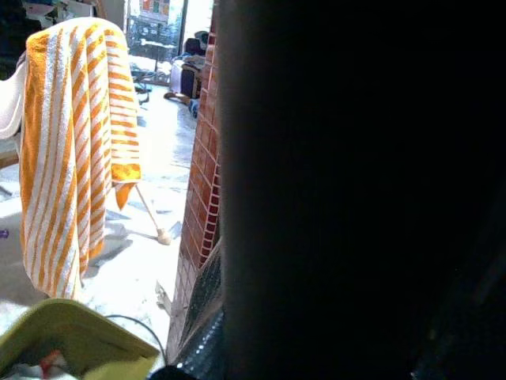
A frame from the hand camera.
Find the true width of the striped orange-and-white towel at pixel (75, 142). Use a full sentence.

The striped orange-and-white towel at pixel (75, 142) has a width of 35.1 cm.

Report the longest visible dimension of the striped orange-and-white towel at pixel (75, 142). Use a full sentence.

Judging from the image, the striped orange-and-white towel at pixel (75, 142) is about 78.5 cm long.

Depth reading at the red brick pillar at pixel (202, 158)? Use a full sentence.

Seen from the camera, the red brick pillar at pixel (202, 158) lies at a depth of 60.4 cm.

